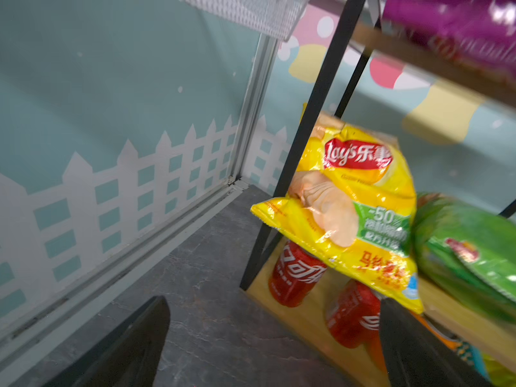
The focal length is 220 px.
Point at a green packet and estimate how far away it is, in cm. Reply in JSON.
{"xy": [509, 276], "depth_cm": 14.2}
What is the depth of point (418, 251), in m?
0.178
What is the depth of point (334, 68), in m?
0.172
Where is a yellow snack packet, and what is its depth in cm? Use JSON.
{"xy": [346, 211], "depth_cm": 20.7}
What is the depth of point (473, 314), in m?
0.215
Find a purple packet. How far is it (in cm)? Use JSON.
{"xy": [511, 41], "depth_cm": 11.2}
